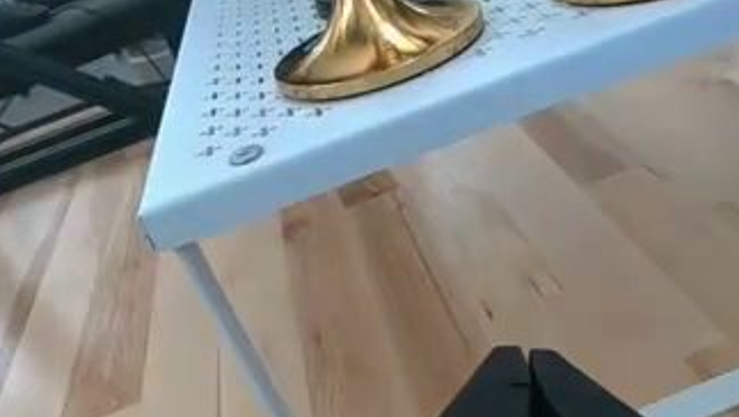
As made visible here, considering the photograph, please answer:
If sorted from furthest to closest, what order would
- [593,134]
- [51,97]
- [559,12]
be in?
[51,97], [593,134], [559,12]

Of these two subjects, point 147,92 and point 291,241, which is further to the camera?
point 147,92

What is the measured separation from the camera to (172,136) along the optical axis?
220 mm

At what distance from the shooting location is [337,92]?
0.19 metres

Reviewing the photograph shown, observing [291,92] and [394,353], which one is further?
[394,353]

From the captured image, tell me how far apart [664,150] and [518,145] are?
0.329 ft

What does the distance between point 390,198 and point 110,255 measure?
0.699 feet

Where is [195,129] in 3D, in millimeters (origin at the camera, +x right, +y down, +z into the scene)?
(-48, -22, 217)

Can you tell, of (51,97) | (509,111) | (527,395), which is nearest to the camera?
(527,395)

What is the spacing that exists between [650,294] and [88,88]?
57.4 cm

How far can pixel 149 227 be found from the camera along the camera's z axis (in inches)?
6.86

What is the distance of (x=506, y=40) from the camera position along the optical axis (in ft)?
0.64

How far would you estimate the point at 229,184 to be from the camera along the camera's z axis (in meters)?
0.17

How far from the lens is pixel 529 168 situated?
1.508 feet

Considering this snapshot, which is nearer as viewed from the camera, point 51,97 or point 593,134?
point 593,134

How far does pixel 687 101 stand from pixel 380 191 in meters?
0.21

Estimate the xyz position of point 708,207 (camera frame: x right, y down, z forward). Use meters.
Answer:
(0.174, -0.001, 0.364)

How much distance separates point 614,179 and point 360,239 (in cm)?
15.5

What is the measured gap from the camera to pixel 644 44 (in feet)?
0.57

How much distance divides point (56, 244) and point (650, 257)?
1.501 ft

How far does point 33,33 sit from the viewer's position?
1079 mm

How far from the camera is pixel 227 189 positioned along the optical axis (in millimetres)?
174

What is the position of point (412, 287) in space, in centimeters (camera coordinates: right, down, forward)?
(2.4, 4.2, 39.7)
